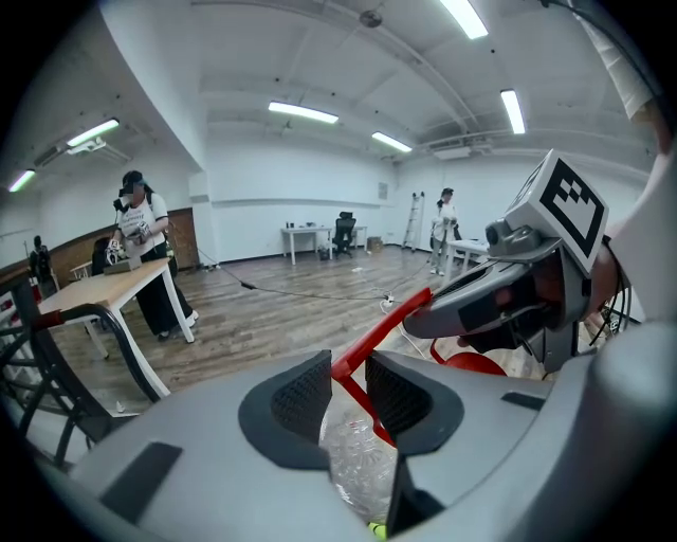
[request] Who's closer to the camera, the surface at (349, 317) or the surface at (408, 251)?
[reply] the surface at (349, 317)
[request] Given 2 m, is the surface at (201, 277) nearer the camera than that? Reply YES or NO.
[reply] NO
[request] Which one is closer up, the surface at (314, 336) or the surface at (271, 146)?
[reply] the surface at (314, 336)
